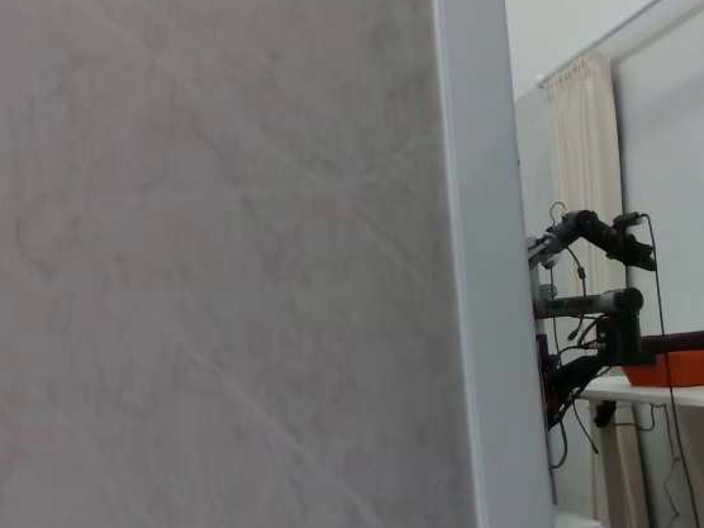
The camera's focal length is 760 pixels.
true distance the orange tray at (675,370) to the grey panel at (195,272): 179.0 centimeters
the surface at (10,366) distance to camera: 51.1 centimeters
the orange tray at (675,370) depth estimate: 202.9 centimeters
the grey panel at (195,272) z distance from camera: 54.4 centimeters
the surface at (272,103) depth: 57.5 centimeters
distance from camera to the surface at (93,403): 51.9 centimeters
